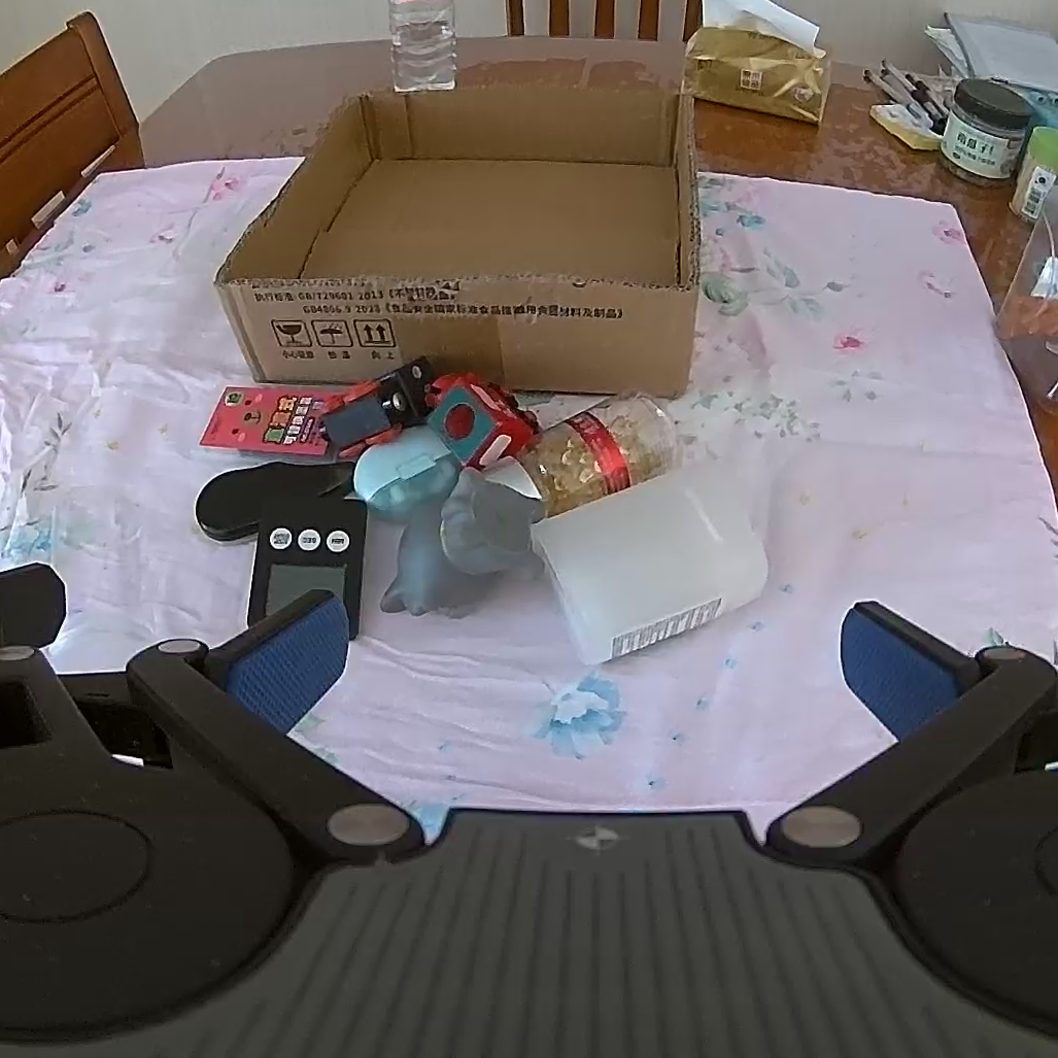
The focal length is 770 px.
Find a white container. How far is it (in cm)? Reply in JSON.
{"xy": [648, 562], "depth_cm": 30.8}
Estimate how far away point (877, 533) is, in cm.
35.9
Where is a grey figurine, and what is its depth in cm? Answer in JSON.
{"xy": [470, 535], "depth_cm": 29.3}
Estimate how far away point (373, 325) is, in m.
0.38
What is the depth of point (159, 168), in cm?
60.6
